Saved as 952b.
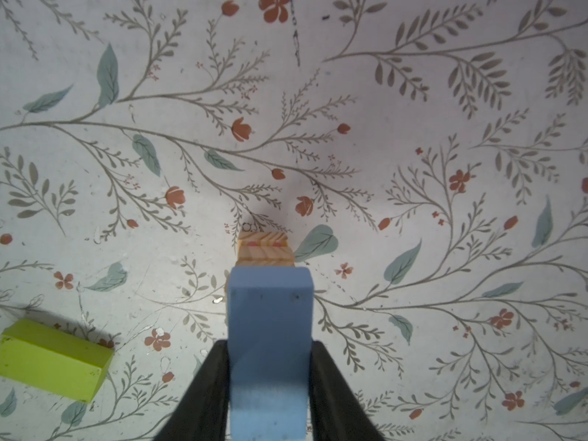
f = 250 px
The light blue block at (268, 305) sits 8.0 centimetres from the camera.
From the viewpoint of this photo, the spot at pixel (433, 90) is 14.7 centimetres away.
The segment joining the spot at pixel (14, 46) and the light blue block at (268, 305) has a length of 17.3 centimetres.
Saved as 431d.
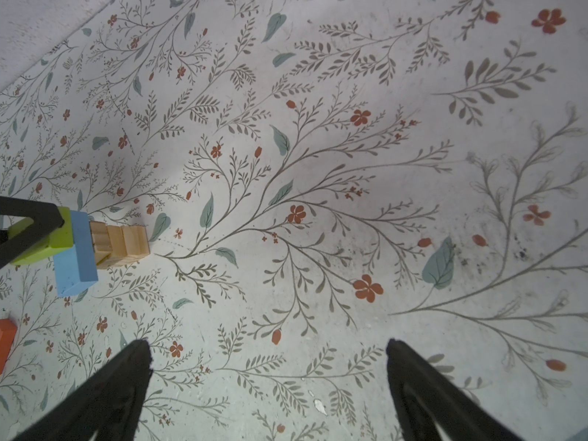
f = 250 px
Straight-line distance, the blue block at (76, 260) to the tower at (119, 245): 3.9 centimetres.
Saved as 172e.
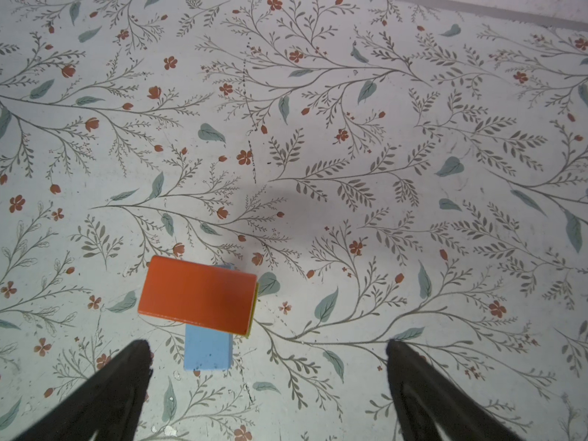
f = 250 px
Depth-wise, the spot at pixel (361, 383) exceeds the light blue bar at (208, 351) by 7.4 centimetres.
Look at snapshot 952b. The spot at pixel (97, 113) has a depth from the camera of 12.2 centimetres.
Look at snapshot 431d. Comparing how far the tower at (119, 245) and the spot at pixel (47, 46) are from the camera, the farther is the spot at pixel (47, 46).
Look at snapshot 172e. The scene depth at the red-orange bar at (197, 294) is 13.0 centimetres.
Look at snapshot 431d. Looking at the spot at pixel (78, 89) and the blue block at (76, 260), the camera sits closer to the blue block at (76, 260).
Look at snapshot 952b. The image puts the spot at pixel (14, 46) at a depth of 10.8 centimetres.
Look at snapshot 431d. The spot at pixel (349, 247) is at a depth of 19.5 centimetres.
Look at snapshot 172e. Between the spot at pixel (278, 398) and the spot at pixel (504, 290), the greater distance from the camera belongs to the spot at pixel (504, 290).
